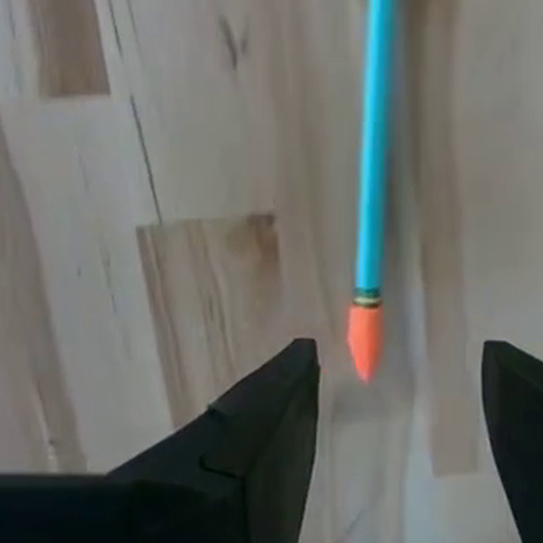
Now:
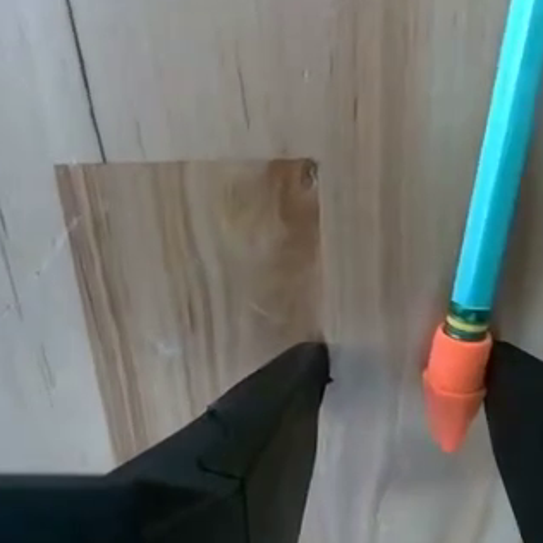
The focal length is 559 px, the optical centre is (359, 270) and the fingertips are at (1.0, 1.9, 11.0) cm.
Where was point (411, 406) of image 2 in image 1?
[345, 357]
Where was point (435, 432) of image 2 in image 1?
[358, 369]
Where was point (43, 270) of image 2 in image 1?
[128, 288]
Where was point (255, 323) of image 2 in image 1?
[247, 312]
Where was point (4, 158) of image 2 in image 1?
[109, 226]
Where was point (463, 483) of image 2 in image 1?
[388, 409]
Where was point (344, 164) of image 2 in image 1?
[289, 214]
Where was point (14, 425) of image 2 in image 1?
[110, 384]
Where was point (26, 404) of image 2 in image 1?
[118, 367]
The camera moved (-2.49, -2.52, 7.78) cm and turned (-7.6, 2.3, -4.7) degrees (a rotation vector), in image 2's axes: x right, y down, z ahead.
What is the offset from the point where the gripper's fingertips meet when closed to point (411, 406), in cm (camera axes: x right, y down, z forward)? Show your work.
In image 1: (345, 357)
Lens distortion: small
With the camera's turn undone = (345, 357) rotated by (7.6, -2.3, 4.7) degrees = (319, 280)
Parallax in y = 280 - 406 = -126 px
Pixels from centre = 280 - 270 = 10 px
Depth = (focal length · move down - pixels from centre · move ahead) / parallax = (559 · (-2.52) - 10 · 7.78) / (-126) = (-1408.68 - 77.8) / (-126) = -1486.48 / (-126) = 11.8 cm
Right of the camera = (x - centre x) · depth / focal length = (411 - 359) · 11.8 / 559 = 1.1 cm
Down from the camera = (y - centre y) · depth / focal length = (406 - 270) · 11.8 / 559 = 2.9 cm
Offset = (right, down, depth) - fingertips = (1.1, 2.9, 11.8) - (1.0, 1.9, 11.0) = (0.1, 1.0, 0.8) cm
Between the fingers? maybe
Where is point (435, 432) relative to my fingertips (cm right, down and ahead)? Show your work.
In image 1: (358, 369)
Lens distortion: small
With the camera's turn undone = (358, 369) rotated by (7.6, -2.3, 4.7) degrees = (331, 293)
Parallax in y = 293 - 432 = -139 px
Pixels from centre = 293 - 270 = 23 px
Depth = (focal length · move down - pixels from centre · move ahead) / parallax = (559 · (-2.52) - 23 · 7.78) / (-139) = (-1408.68 - 178.94) / (-139) = -1587.62 / (-139) = 11.4 cm
Right of the camera = (x - centre x) · depth / focal length = (435 - 359) · 11.4 / 559 = 1.5 cm
Down from the camera = (y - centre y) · depth / focal length = (432 - 270) · 11.4 / 559 = 3.3 cm
Offset = (right, down, depth) - fingertips = (1.5, 3.3, 11.4) - (1.0, 1.9, 11.0) = (0.5, 1.4, 0.4) cm
Between the fingers? maybe
